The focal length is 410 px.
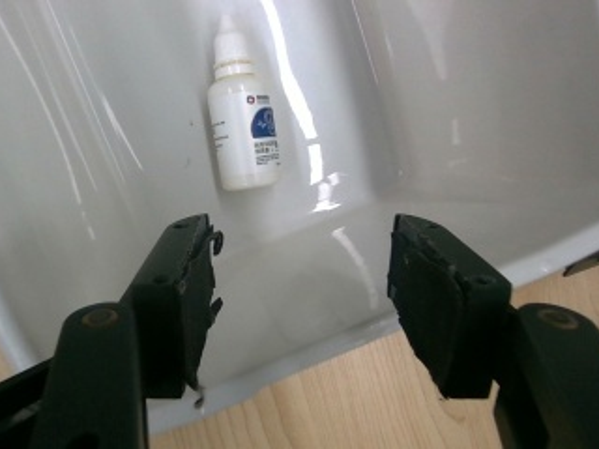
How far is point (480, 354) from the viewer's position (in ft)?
0.251

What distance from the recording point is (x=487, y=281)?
75 mm

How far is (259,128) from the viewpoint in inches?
7.93

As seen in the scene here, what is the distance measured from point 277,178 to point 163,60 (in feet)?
0.278

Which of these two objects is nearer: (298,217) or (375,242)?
(375,242)

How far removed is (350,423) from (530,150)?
0.617 ft

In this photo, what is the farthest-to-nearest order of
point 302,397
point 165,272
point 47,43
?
point 302,397
point 47,43
point 165,272

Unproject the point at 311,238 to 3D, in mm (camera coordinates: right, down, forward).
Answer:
(6, 8, 222)

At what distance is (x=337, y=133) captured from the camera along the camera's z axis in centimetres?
22.7

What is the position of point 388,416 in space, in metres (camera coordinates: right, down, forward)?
(0.056, 0.121, 0.261)

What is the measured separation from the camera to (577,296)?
0.912 feet

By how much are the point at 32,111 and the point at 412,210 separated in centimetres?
19.4

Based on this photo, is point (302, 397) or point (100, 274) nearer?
point (100, 274)

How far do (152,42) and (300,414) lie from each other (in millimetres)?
227

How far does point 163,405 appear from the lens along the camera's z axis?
93 millimetres

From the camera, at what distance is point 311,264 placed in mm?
199

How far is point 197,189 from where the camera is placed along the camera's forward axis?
0.710 ft

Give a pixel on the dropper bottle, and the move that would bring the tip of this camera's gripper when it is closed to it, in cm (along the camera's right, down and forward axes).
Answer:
[246,116], offset (-2.7, -6.0, 8.8)
